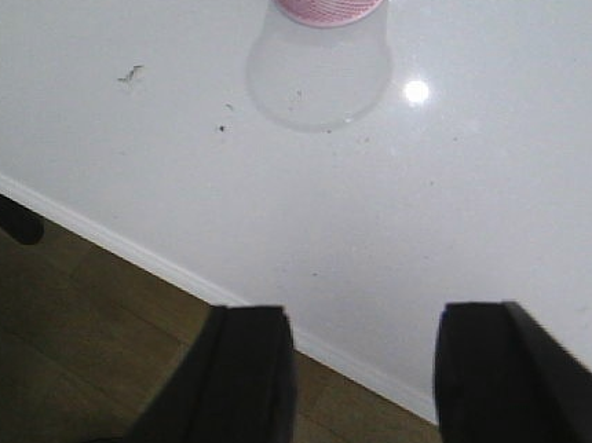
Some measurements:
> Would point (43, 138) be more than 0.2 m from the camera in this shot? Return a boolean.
true
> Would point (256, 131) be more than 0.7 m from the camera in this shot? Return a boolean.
false
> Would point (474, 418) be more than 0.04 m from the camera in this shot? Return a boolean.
true
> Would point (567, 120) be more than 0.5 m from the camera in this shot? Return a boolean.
false
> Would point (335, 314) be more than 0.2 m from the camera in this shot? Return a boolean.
true
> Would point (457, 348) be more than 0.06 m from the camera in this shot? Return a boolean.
true
